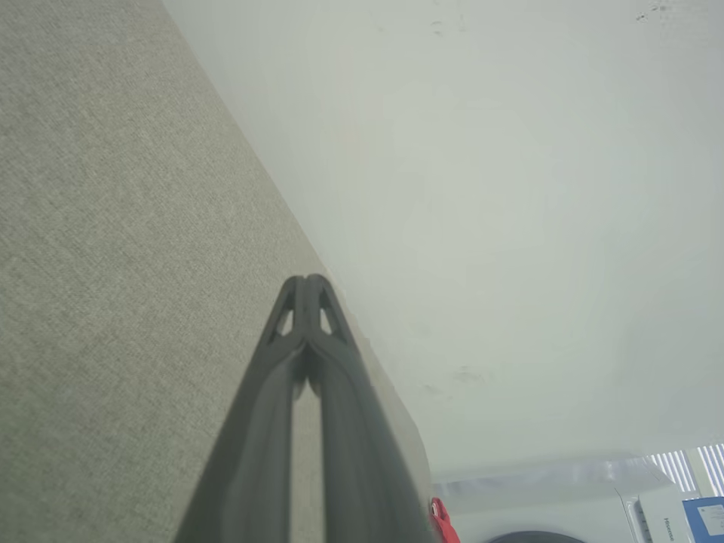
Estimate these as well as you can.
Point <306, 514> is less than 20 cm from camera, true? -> no
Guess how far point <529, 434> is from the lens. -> 107.7 cm
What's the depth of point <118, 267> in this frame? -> 17.8 cm
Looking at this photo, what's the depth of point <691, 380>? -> 89.9 cm
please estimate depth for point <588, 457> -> 109.5 cm
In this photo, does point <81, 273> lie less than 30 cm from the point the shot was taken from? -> yes
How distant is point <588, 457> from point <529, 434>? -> 18.8 cm
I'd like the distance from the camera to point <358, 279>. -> 75.0 cm
